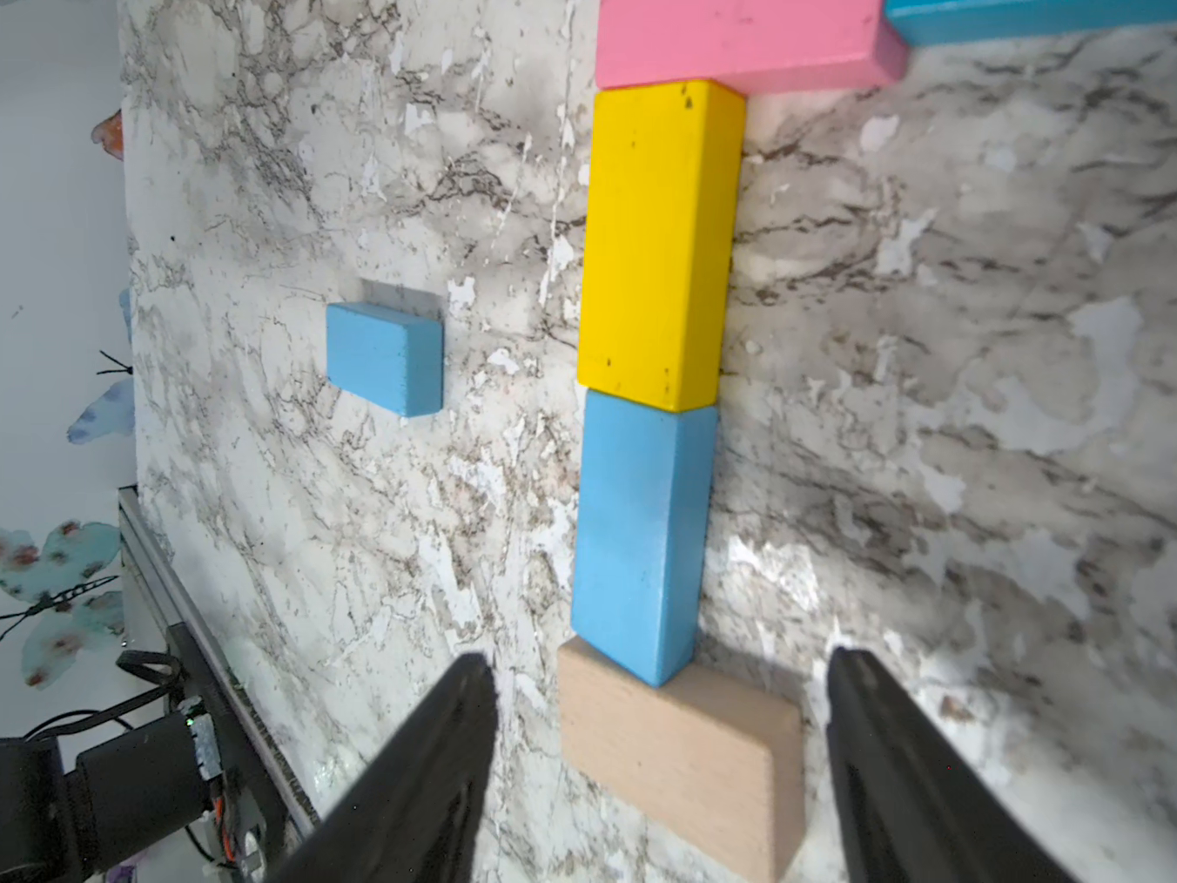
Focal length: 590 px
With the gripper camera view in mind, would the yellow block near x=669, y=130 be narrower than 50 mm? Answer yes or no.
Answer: Yes.
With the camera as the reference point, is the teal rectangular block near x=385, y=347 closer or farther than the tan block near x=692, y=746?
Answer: farther
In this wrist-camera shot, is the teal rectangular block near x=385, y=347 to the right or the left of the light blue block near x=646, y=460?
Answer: left
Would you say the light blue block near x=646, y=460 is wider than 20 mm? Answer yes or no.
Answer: Yes.
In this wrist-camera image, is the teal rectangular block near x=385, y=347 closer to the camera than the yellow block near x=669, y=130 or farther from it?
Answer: farther
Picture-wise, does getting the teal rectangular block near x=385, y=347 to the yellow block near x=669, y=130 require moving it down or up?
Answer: up
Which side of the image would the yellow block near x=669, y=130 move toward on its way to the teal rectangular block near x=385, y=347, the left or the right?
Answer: left
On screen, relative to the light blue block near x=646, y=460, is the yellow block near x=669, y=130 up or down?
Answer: up
